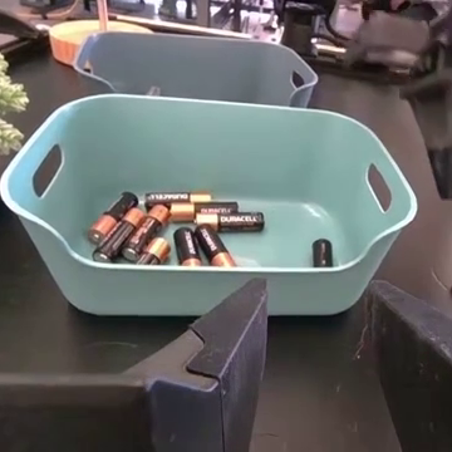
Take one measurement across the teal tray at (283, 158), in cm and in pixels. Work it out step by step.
Physical span ≈ 21.7 cm
Edge pixels: (6, 204), (416, 204)
Span in the image = 416 − 6 = 410 px
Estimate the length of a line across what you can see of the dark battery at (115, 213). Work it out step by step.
Physical span ≈ 5.2 cm
Edge pixels: (89, 240), (134, 194)
Span in the image = √((134 − 89)² + (240 − 194)²) = 64 px
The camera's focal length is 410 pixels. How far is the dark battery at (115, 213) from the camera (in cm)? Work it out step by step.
Distance = focal length × physical span ÷ span in the image = 410 × 5.2 ÷ 64 = 33.3 cm
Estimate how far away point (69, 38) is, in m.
0.642
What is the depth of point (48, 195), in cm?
25.2
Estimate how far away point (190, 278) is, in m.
0.227
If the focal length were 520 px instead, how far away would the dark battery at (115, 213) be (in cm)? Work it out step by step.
Distance = focal length × physical span ÷ span in the image = 520 × 5.2 ÷ 64 = 42.2 cm
